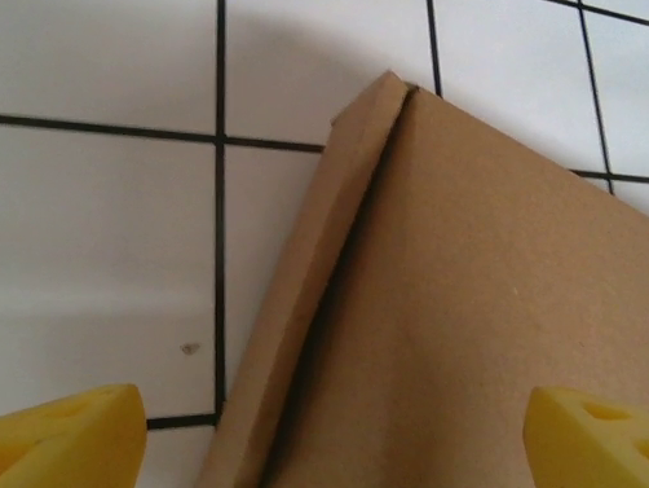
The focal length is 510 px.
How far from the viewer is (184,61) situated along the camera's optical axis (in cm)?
19.3

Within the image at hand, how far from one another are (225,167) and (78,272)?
62mm

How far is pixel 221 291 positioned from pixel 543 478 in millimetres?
122

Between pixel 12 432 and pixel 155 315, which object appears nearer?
pixel 12 432

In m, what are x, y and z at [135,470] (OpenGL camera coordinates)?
(-0.034, -0.041, -0.093)

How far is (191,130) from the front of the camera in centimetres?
18.9

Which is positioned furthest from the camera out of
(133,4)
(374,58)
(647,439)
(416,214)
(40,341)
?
(374,58)

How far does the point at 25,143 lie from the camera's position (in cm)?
16.9

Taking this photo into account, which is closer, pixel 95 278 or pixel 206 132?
pixel 95 278

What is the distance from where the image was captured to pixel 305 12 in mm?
216

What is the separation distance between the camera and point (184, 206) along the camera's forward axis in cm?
18.3

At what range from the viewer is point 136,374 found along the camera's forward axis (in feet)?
0.553

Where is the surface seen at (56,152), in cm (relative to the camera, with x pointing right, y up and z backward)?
(-9.1, 3.1, -17.2)

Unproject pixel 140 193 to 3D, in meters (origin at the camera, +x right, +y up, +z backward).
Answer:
(-0.065, 0.018, -0.179)

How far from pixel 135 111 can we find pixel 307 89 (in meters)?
0.068

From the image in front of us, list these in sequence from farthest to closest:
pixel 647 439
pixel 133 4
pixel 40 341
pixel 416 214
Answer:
pixel 133 4, pixel 40 341, pixel 416 214, pixel 647 439

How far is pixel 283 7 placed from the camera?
0.212m

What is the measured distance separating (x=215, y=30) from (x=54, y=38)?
0.190 feet

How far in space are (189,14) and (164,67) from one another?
26 millimetres

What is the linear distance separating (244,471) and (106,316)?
0.238 ft

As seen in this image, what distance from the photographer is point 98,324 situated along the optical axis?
16.7cm

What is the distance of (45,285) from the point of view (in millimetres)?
164

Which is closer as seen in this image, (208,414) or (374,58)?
(208,414)
